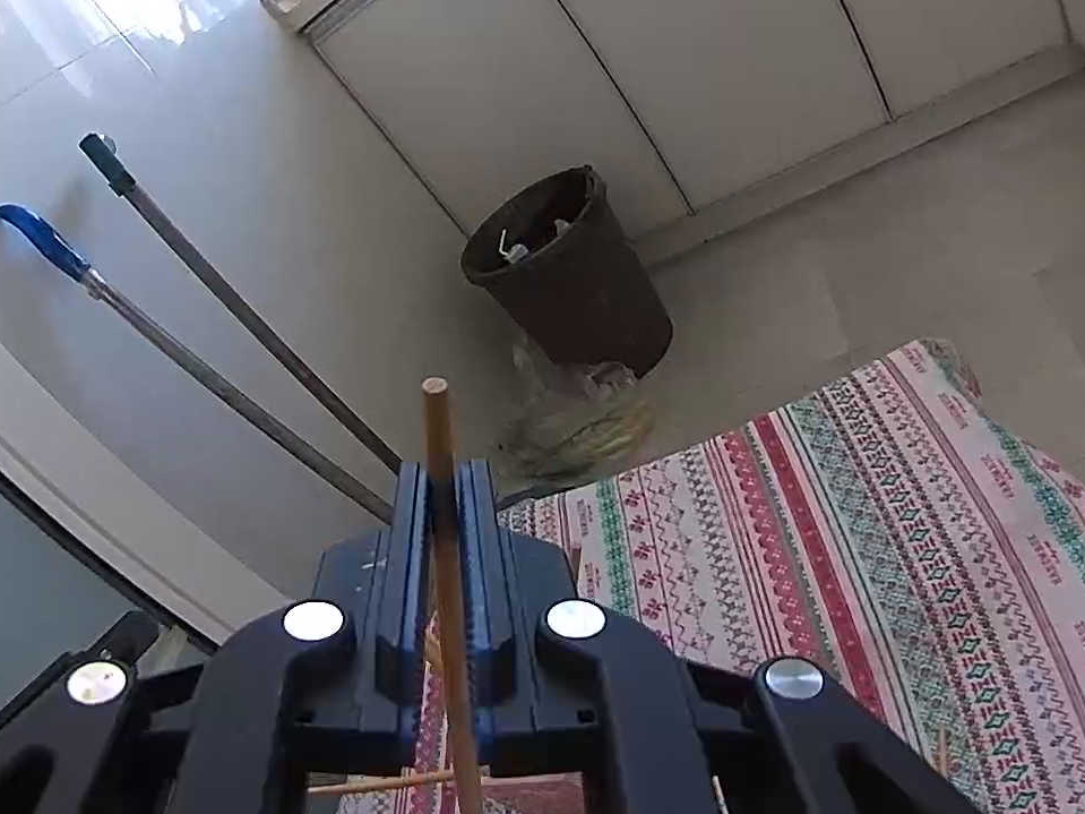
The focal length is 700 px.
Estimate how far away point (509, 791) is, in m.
0.340
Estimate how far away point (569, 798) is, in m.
0.339
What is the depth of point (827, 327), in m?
0.904
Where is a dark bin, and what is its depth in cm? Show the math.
Location: (585, 298)
Edges: (510, 316), (636, 256)
Apparent size = √((636 - 510)² + (316 - 256)²) = 140 px
True size ≈ 21.7 cm
Depth = focal length × true size / apparent size = 700 × 21.7 / 140 = 108.5 cm
